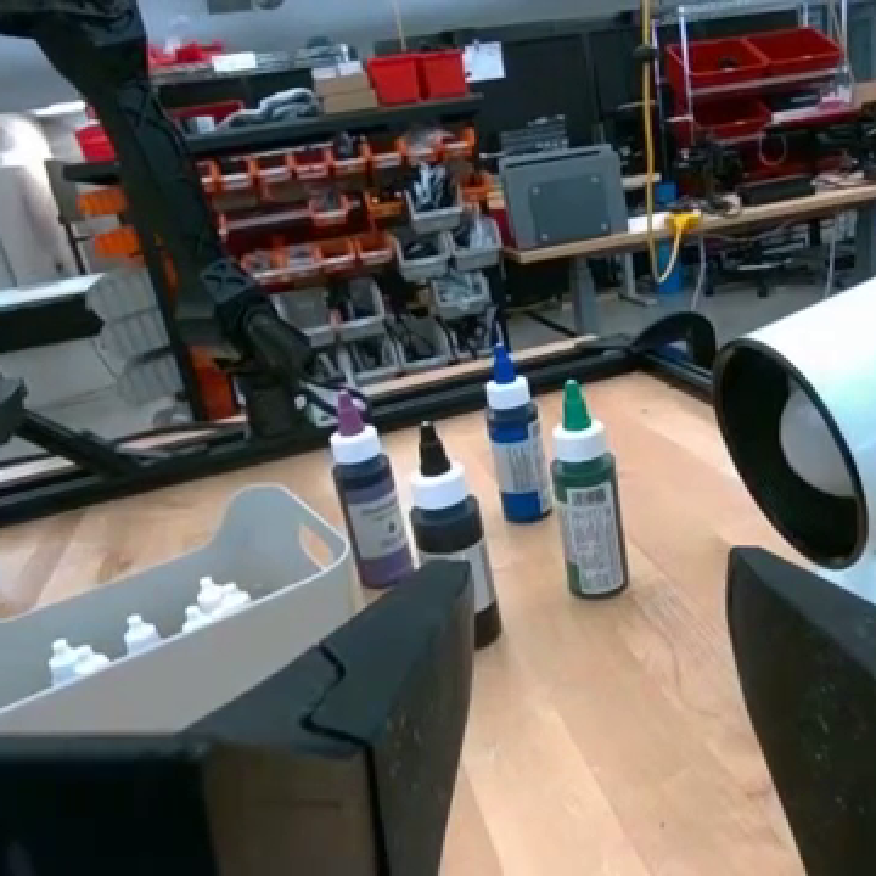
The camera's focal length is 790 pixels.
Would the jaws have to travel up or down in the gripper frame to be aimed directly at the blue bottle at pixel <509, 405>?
down

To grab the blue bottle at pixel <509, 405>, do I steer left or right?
left

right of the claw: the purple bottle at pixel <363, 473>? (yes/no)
no

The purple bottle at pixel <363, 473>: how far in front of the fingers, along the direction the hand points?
12.8 inches

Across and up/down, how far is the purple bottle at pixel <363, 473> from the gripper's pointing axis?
left: 4.2 inches and down: 4.9 inches

